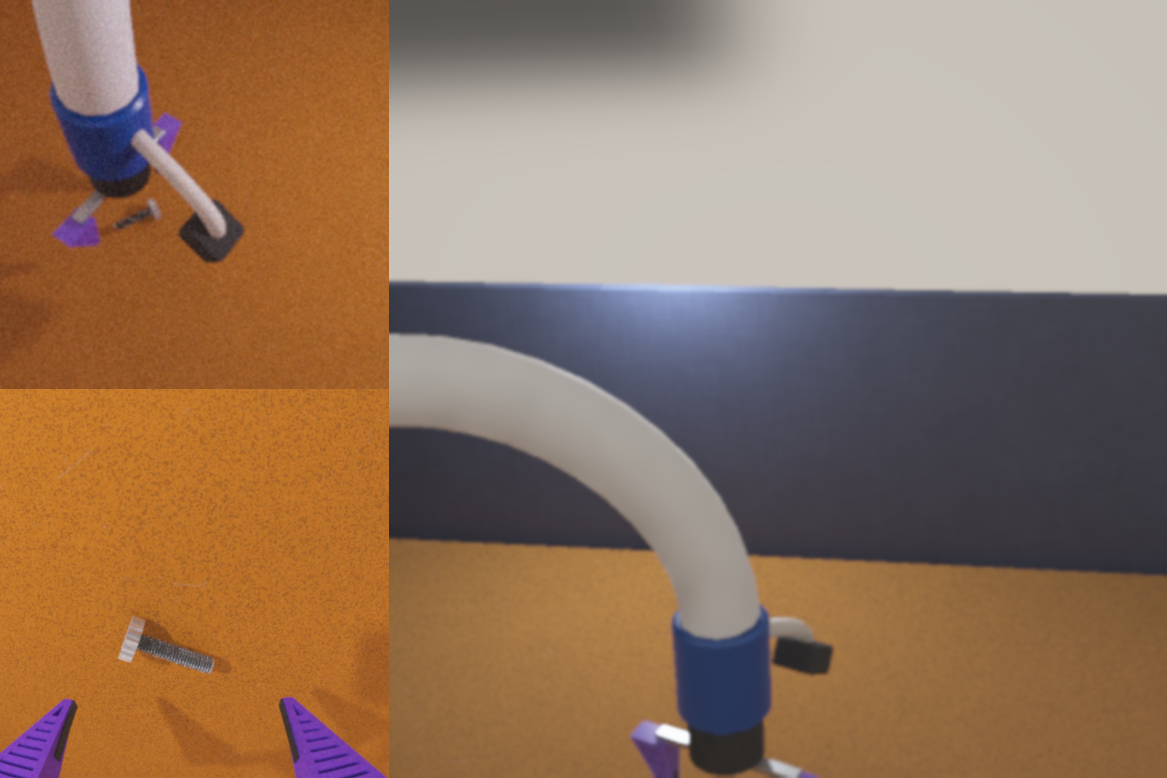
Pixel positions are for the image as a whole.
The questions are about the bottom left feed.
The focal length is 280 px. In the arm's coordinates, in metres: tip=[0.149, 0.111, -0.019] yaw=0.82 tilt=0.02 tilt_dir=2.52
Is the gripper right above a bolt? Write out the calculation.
Bolt: pixel (161, 649)
Going straight down, the gripper lands at: (177, 660)
Error right in the picture ≈ -0.008 m
Error up in the picture ≈ 0.006 m
Picture right, in the arm's axes = (cos(yaw), sin(yaw)) = (cos(0.82), sin(0.82)) = (0.682, 0.731)
Picture up, in the arm's axes = (-sin(yaw), cos(yaw)) = (-0.731, 0.682)
Move = error right · picture right + error up · picture up = -0.008 · (0.682, 0.731) + 0.006 · (-0.731, 0.682) = (-0.010, -0.002) m
New position = tip + move = (0.149, 0.111) + (-0.010, -0.002) = (0.139, 0.109) m
Distance to move = √((-0.010)² + (-0.002)²) = 0.010 m
Lined up (within 0.02 m)? 0.010 < 0.02, so yes
